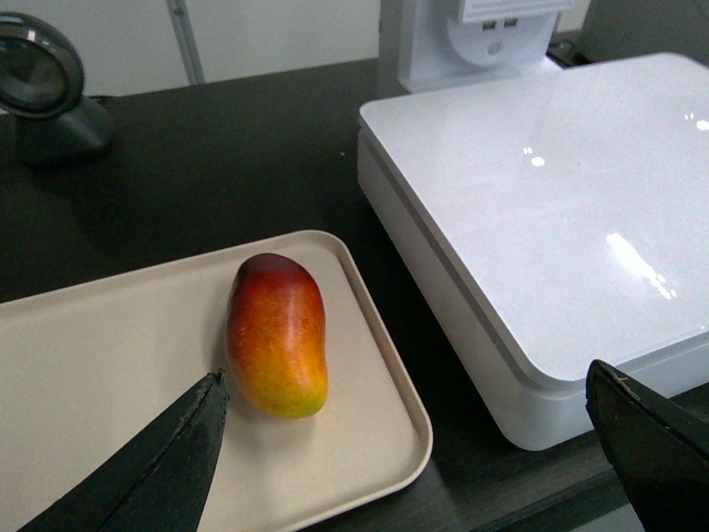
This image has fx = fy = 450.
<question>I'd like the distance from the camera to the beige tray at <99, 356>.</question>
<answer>31.3 cm</answer>
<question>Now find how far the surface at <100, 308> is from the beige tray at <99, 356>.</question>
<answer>4.4 cm</answer>
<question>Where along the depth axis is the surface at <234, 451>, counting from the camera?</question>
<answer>26.7 cm</answer>
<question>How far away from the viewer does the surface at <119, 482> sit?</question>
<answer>6.7 cm</answer>
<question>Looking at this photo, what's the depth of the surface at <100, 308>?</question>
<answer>34.0 cm</answer>
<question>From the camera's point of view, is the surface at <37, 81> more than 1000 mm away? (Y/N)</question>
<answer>N</answer>
